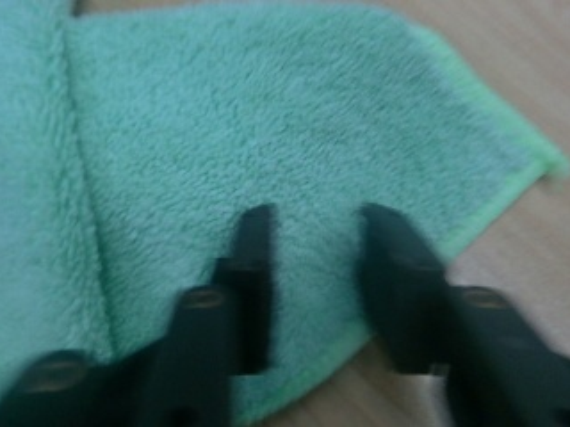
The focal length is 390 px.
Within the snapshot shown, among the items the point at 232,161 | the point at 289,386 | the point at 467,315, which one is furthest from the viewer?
the point at 232,161

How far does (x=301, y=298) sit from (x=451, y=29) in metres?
0.11

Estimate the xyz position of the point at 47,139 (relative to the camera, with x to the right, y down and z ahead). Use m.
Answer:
(-0.067, -0.021, 0.109)

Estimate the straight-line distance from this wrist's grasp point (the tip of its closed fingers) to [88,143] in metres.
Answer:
0.07

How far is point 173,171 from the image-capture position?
0.11 m

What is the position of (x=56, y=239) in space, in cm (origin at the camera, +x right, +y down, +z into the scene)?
(-5.8, 0.7, 9.8)

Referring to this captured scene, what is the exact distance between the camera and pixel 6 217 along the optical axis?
0.328ft

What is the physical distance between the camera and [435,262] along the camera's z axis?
7.1 centimetres

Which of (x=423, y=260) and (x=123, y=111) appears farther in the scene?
(x=123, y=111)

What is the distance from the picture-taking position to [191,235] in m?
0.10

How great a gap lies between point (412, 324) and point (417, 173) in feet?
0.14

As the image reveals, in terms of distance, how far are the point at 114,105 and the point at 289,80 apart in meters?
0.05

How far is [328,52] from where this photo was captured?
0.12 metres

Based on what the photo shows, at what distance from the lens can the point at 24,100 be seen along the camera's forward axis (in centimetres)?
11.4

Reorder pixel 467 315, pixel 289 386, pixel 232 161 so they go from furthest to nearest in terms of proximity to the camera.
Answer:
pixel 232 161
pixel 289 386
pixel 467 315

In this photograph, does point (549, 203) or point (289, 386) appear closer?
point (289, 386)

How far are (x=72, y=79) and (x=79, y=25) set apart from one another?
27mm

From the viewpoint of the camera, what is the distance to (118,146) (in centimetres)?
11.2

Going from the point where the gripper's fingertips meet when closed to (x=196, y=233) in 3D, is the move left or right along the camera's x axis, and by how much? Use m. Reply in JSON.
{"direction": "left", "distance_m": 0.031}

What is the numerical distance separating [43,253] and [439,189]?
0.10 metres

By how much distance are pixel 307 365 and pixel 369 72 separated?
0.08m

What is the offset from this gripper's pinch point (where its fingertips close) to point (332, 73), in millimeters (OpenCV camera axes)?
(5, -48, 3)

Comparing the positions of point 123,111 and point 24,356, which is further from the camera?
point 123,111

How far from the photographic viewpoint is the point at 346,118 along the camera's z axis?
0.11 m

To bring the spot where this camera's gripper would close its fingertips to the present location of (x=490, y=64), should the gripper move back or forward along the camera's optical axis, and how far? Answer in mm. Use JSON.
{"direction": "forward", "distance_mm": 19}

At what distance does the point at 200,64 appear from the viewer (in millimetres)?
123

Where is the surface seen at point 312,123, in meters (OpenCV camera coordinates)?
(0.008, -0.025, 0.109)
